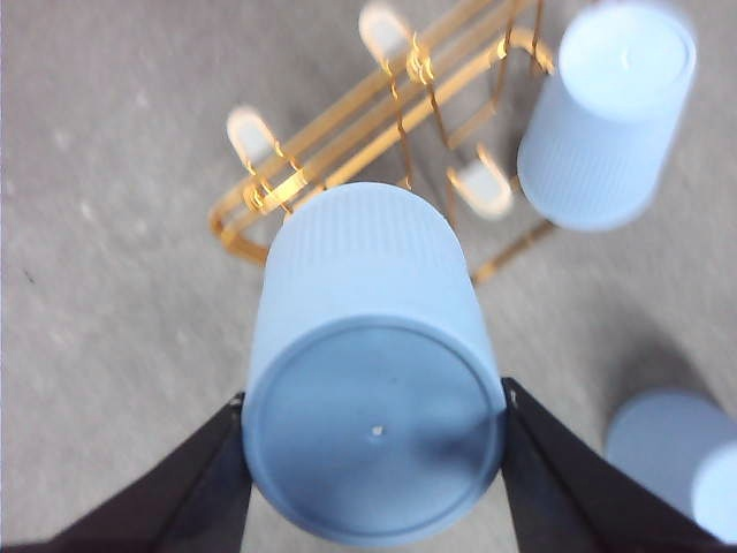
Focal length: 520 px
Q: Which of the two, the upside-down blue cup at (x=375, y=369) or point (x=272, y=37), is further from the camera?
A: Point (x=272, y=37).
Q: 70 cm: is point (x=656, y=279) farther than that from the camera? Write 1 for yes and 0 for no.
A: 0
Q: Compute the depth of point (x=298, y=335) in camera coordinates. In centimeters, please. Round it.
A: 10 cm.
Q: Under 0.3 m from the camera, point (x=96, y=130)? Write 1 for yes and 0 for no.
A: 0
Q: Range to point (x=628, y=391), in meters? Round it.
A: 0.35 m.
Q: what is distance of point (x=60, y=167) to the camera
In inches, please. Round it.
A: 18 in.
